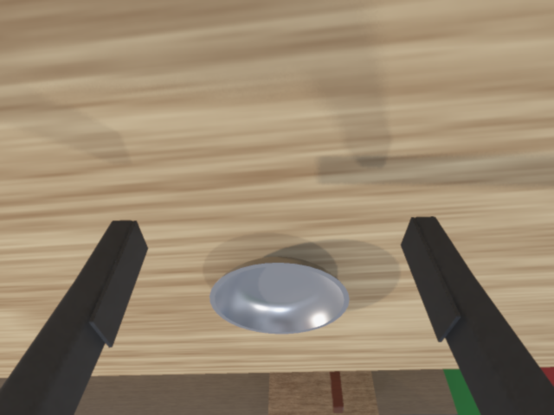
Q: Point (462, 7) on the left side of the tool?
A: No
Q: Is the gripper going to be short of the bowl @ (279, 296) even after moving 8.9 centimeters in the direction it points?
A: No
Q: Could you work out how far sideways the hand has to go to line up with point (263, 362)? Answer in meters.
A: Maybe 0.011 meters left.
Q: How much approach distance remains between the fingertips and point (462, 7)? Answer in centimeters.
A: I'd say 3.3 centimeters.
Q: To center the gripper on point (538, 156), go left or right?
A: Easy: right.
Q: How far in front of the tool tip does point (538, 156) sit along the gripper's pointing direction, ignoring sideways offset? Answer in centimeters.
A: Something like 3.3 centimeters.
